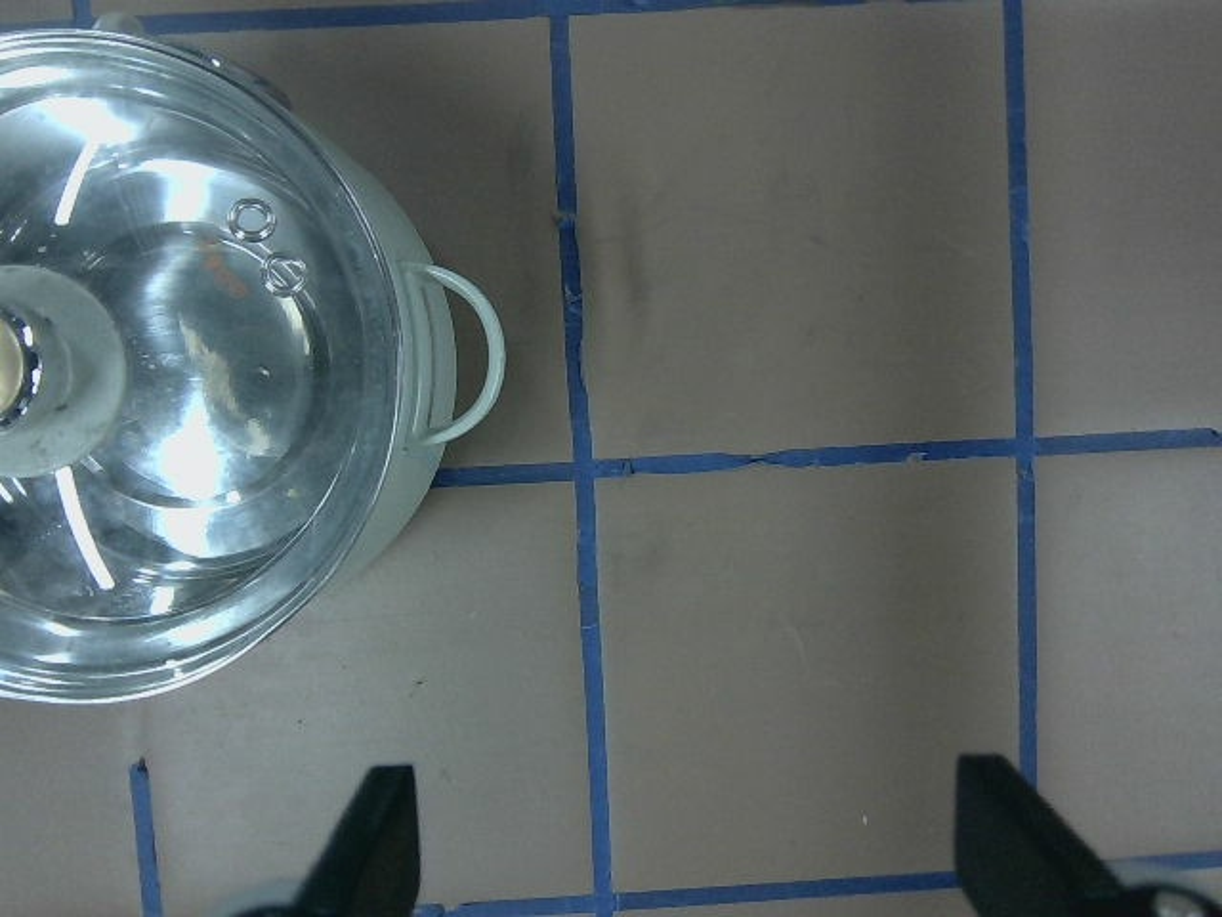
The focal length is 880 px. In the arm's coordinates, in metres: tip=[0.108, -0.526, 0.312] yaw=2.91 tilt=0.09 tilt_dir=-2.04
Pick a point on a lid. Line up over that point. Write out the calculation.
Lid: at (201, 325)
Spot straight below the gripper: (629, 562)
Error right in the picture ~ -0.194 m
Error up in the picture ~ 0.121 m
Picture right, in the arm's axes = (cos(yaw), sin(yaw)) = (cos(2.91), sin(2.91)) = (-0.973, 0.230)
Picture up, in the arm's axes = (-sin(yaw), cos(yaw)) = (-0.230, -0.973)
Move = error right * picture right + error up * picture up = -0.194 * (-0.973, 0.230) + 0.121 * (-0.230, -0.973) = (0.161, -0.162) m
Goal = tip + move = (0.108, -0.526) + (0.161, -0.162) = (0.269, -0.688) m
Distance to move = sqrt(0.161**2 + (-0.162)**2) = 0.228 m
Already lined up (within 0.02 m)? 0.228 >= 0.02, so no
